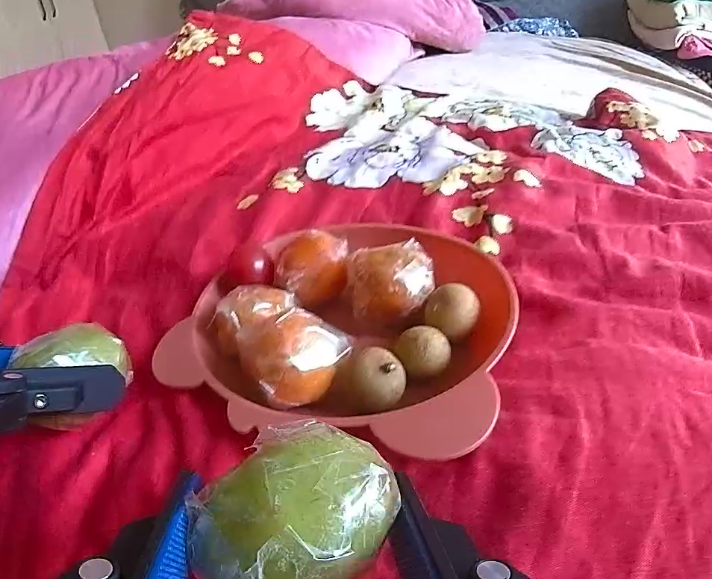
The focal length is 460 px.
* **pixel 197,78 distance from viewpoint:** 408 mm
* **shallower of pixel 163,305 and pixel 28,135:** pixel 163,305
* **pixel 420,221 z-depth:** 281 mm
